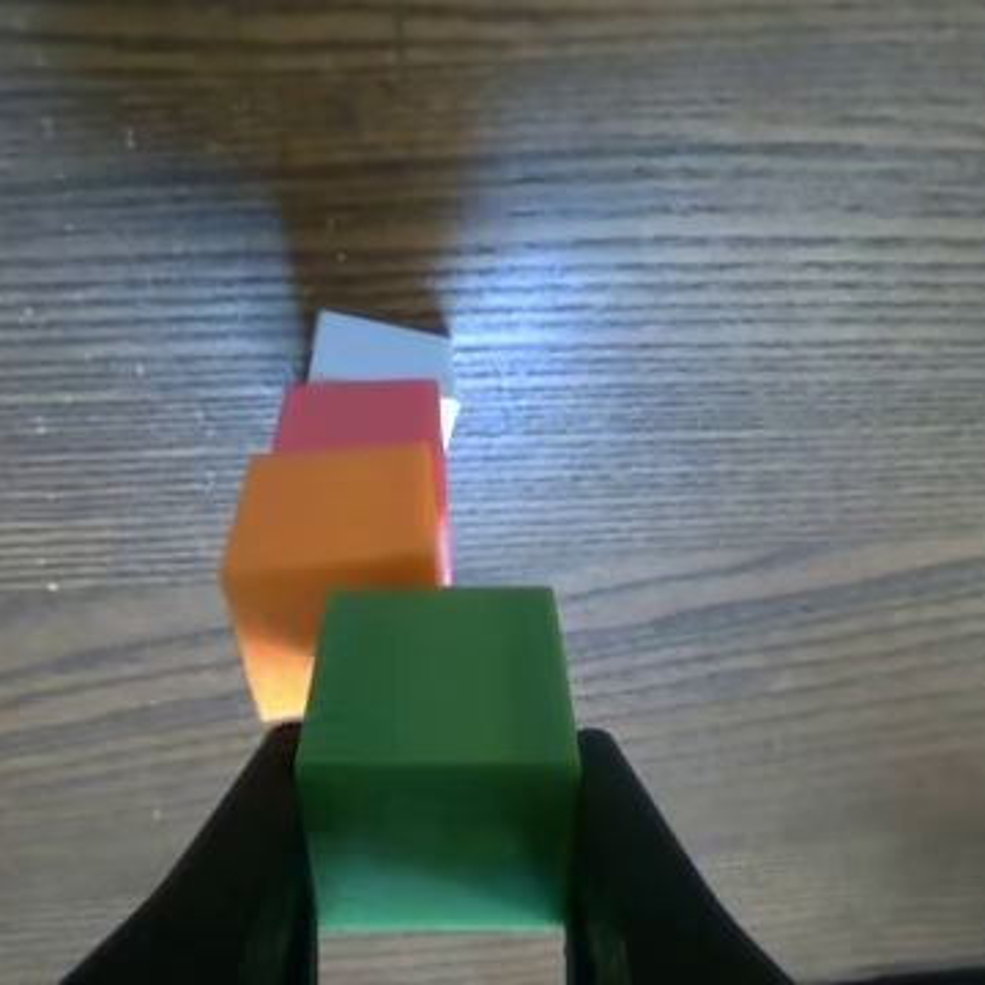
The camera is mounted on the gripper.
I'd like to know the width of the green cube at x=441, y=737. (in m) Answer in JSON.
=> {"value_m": 0.025}
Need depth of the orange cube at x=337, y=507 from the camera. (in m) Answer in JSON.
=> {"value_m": 0.115}
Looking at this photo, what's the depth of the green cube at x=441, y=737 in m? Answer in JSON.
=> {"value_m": 0.082}
